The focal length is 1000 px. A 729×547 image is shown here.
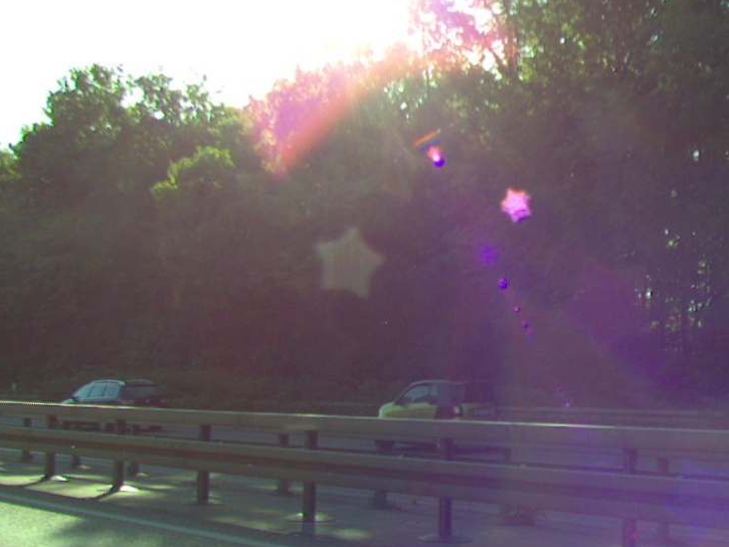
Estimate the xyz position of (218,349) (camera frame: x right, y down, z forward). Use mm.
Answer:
(-5831, 3125, 43114)

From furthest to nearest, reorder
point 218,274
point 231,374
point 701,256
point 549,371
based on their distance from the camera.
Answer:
1. point 231,374
2. point 218,274
3. point 549,371
4. point 701,256

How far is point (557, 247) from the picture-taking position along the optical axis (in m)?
26.0

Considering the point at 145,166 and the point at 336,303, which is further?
the point at 145,166

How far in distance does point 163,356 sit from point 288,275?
10114 mm

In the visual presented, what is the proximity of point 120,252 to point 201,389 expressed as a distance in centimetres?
1574

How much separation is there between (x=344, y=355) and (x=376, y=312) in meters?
3.32

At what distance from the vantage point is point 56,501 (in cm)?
1246

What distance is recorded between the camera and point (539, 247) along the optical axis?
85.8ft

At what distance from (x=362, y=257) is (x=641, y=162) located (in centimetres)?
1168

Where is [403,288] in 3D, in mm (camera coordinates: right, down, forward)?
(1364, 480, 33516)

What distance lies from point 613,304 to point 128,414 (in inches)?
705

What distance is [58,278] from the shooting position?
54.7 meters

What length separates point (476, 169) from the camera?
31536mm

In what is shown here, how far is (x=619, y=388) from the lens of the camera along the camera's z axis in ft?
90.8

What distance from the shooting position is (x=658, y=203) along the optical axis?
82.3ft

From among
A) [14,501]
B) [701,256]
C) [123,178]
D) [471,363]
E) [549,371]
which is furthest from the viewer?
[123,178]

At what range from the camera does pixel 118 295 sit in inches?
2018

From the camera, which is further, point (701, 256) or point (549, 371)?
point (549, 371)

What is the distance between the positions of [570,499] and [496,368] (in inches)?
981

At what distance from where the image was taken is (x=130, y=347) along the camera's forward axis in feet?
159

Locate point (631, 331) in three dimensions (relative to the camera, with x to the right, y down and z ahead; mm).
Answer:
(7742, 1602, 28229)

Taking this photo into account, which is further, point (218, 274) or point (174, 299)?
point (174, 299)
